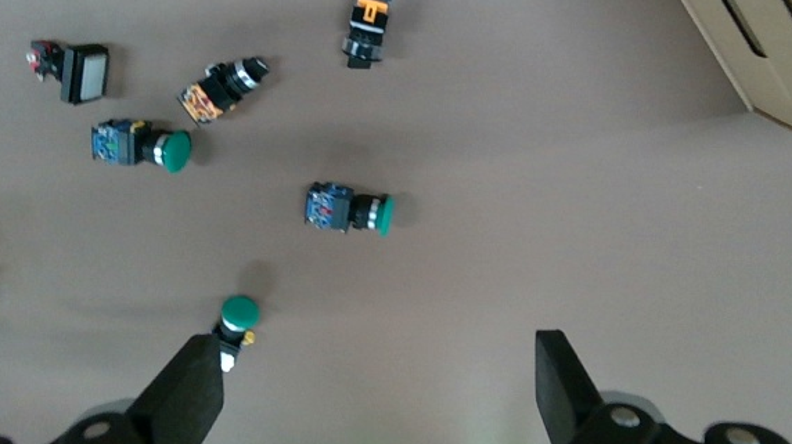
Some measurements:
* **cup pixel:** not found
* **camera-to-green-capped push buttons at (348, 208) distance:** 49.3 cm
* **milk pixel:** not in view
